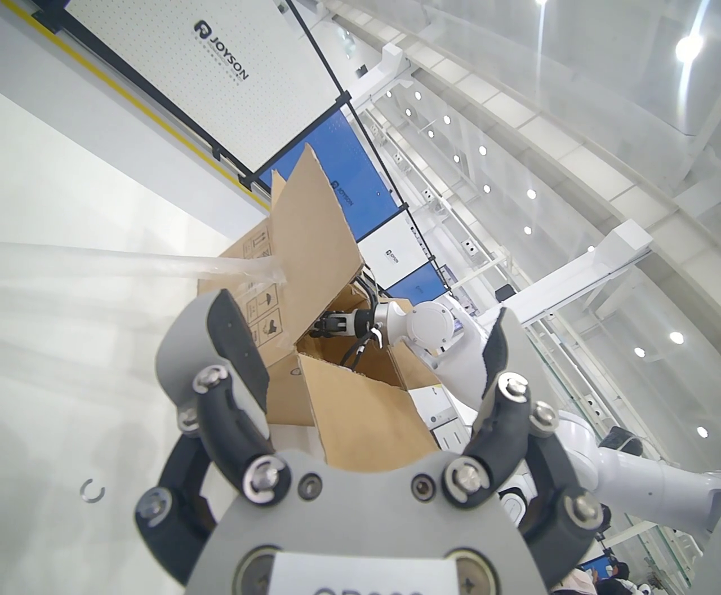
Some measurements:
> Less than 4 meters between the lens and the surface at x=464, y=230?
no
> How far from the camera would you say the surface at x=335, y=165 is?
2.52 meters
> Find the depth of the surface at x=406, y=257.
3.91 meters
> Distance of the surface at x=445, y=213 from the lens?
7.03 meters
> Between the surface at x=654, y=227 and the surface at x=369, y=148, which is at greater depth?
the surface at x=654, y=227
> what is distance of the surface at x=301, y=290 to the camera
0.27 meters
